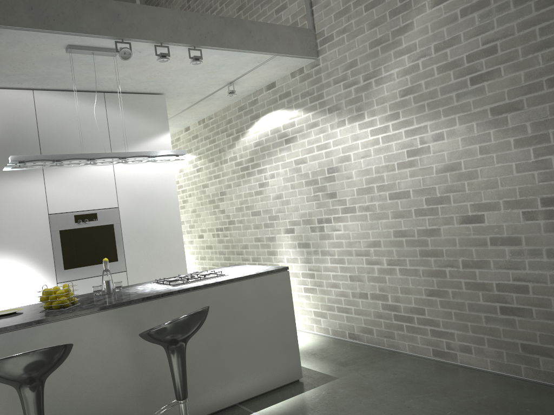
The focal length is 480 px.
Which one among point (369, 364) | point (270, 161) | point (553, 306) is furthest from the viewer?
point (270, 161)

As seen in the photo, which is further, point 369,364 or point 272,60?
point 272,60

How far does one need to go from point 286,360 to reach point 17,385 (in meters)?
2.13

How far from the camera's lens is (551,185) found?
10.6 ft

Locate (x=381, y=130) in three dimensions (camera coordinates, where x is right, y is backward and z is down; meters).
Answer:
(0.96, -4.42, -0.71)

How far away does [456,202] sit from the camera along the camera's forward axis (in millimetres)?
3851

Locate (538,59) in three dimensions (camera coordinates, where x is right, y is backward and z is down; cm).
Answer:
(176, -323, -100)

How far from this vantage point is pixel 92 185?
5079 millimetres

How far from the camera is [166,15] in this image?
13.4 ft

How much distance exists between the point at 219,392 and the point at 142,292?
96 centimetres

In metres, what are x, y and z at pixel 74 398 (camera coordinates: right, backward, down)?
(-1.30, -3.08, 1.23)

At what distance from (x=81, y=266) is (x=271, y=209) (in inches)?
90.3

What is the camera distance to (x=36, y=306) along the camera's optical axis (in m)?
3.63

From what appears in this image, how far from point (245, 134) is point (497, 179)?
11.6ft

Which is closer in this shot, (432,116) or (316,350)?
(432,116)

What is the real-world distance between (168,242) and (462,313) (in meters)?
3.22

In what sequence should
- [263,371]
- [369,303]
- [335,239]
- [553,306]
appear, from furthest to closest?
[335,239]
[369,303]
[263,371]
[553,306]

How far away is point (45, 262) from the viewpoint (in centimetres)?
476

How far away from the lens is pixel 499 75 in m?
3.46

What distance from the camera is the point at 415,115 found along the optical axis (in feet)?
13.4

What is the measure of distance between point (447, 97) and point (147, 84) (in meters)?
3.12

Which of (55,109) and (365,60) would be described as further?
(55,109)

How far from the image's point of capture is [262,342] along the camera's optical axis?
3905mm
